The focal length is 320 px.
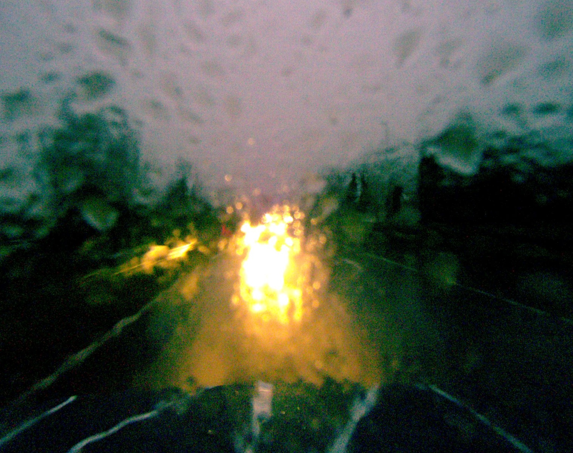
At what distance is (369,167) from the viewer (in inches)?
1288

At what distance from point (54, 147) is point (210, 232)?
4566 centimetres

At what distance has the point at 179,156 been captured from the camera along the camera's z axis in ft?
76.9

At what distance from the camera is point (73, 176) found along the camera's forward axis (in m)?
10.0

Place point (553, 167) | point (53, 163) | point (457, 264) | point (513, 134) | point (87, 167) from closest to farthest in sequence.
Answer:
point (53, 163) → point (87, 167) → point (457, 264) → point (553, 167) → point (513, 134)

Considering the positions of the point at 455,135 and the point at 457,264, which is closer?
the point at 457,264

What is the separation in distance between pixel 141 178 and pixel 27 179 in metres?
3.61

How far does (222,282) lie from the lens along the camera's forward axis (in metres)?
8.47

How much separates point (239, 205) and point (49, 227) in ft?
79.5

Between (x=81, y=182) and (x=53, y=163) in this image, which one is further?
(x=81, y=182)

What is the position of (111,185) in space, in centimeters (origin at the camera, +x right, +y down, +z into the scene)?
(-593, -135, 1053)

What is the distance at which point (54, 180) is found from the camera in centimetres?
987

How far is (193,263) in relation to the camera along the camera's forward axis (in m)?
13.2

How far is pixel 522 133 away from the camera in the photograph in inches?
1841

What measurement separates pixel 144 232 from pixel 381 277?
1819 inches

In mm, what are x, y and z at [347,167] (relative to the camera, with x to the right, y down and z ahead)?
(13109, -13165, 73665)

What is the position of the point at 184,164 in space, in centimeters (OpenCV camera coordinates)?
(-766, -453, 2343)

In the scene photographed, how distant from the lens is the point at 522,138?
40.3 m

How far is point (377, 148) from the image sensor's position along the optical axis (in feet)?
108

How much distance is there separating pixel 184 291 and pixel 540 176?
47812 millimetres

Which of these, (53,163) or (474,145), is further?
(474,145)

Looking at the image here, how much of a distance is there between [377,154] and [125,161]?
2633 cm

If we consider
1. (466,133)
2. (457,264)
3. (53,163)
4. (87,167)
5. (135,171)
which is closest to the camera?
(53,163)
